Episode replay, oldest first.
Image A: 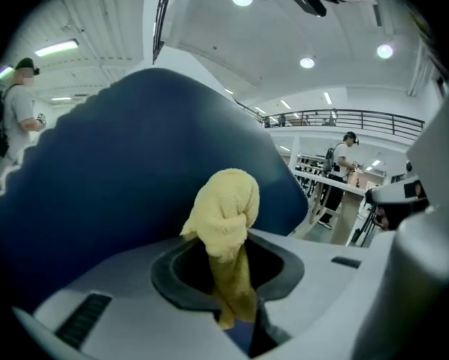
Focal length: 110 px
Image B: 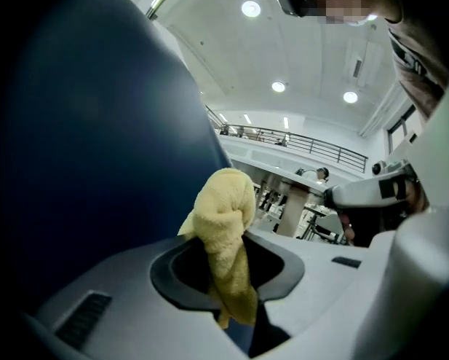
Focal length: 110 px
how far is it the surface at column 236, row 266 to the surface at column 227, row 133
7.516m.

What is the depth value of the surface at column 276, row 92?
4.544m.

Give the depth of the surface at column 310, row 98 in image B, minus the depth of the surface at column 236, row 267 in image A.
3.688m.

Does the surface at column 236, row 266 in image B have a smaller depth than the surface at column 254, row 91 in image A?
Yes.

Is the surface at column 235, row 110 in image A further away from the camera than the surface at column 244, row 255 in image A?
Yes.

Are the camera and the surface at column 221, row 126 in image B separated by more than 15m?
No.

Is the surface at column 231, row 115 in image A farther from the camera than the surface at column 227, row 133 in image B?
No.

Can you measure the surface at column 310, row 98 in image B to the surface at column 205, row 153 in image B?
6.864m.

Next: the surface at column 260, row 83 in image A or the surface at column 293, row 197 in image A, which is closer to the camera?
The surface at column 293, row 197 in image A.

